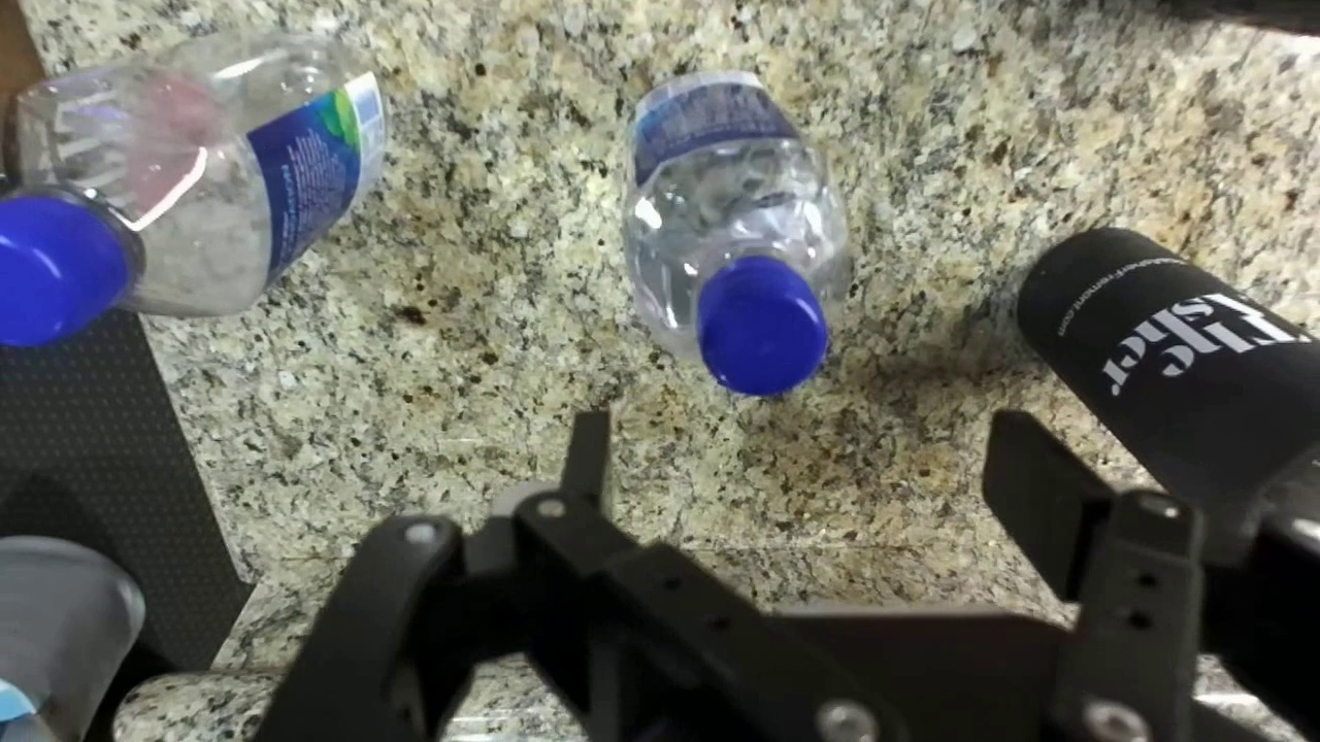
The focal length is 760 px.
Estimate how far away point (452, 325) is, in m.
0.368
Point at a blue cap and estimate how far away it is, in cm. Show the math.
Pixel: (763, 333)
Edge pixels: (728, 265), (790, 389)
Size in the image = √((790 - 728)² + (389 - 265)²) = 139 px
Physical size ≈ 3.4 cm
Depth = focal length × physical size / size in the image = 760 × 3.4 / 139 = 18.6 cm
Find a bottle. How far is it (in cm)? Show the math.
Pixel: (735, 228)
Edge pixels: (625, 238), (845, 229)
Size in the image = √((845 - 625)² + (238 - 229)²) = 220 px
Physical size ≈ 6.3 cm
Depth = focal length × physical size / size in the image = 760 × 6.3 / 220 = 21.8 cm
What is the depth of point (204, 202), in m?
0.196
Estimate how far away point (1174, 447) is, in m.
0.265
